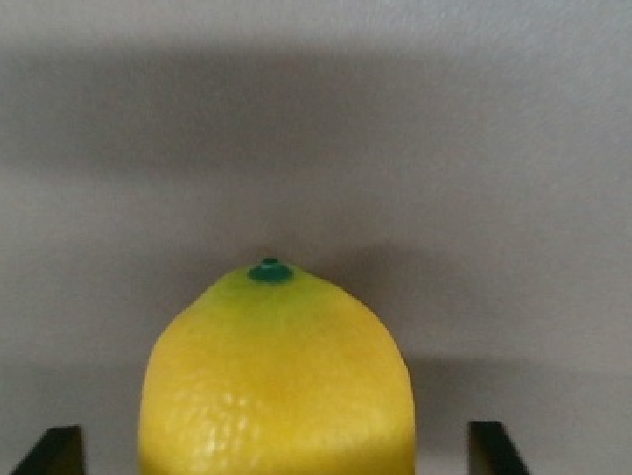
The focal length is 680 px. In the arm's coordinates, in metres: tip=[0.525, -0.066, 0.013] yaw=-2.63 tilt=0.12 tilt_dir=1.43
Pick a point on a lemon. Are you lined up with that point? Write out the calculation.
Lemon: at (277, 444)
Spot straight below the gripper: (276, 438)
Error right in the image: about 0.005 m
Error up in the image: about 0.026 m
Image right, in the arm's axes = (cos(yaw), sin(yaw)) = (cos(-2.63), sin(-2.63)) = (-0.872, -0.490)
Image up, in the arm's axes = (-sin(yaw), cos(yaw)) = (0.490, -0.872)
Move = error right * image right + error up * image up = 0.005 * (-0.872, -0.490) + 0.026 * (0.490, -0.872) = (0.008, -0.025) m
Goal = tip + move = (0.525, -0.066) + (0.008, -0.025) = (0.533, -0.091) m
Distance to move = sqrt(0.008^2 + (-0.025)^2) = 0.026 m
Lined up (within 0.02 m)? 0.026 >= 0.02, so no
